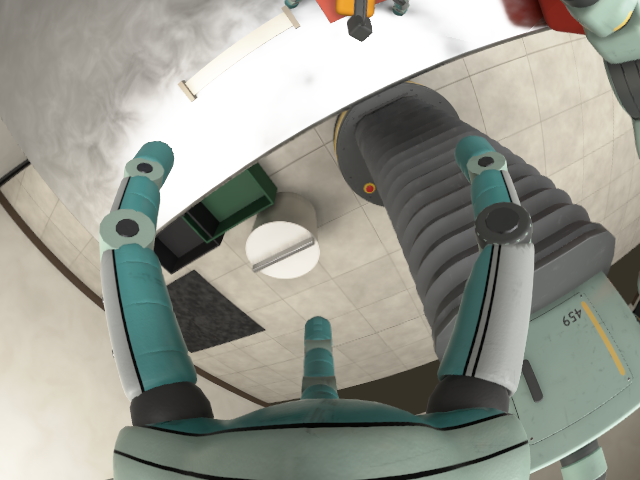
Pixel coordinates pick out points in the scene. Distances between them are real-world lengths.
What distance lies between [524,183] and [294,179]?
1138 mm

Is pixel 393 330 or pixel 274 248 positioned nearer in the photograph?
pixel 274 248

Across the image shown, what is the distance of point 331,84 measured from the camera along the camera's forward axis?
1.134 feet

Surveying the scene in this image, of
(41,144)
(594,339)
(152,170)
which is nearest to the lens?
(152,170)

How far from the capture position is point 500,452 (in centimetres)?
2.8

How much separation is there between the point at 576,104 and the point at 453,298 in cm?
180.4

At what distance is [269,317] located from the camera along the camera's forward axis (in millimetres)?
2060

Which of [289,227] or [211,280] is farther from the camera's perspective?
[211,280]

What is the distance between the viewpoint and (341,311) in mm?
2029

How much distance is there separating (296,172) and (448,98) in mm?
838

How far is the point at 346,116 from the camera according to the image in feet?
3.094

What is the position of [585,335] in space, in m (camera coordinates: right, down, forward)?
(0.345, 0.124, 0.225)

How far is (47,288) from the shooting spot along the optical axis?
1.482m

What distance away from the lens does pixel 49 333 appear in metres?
1.355

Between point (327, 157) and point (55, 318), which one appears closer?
point (327, 157)

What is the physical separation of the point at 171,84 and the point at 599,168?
98.57 inches

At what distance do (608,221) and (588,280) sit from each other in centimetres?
263.0

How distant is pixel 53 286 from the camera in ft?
5.067

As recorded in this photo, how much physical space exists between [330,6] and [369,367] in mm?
2948

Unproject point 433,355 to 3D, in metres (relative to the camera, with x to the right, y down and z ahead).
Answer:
(1.208, 1.230, 2.600)

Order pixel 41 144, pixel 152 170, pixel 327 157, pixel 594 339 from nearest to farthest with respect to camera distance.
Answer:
pixel 152 170 → pixel 594 339 → pixel 41 144 → pixel 327 157

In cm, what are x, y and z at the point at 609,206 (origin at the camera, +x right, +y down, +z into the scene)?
(254.0, -29.4, 145.4)

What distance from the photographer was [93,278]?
1.803 m
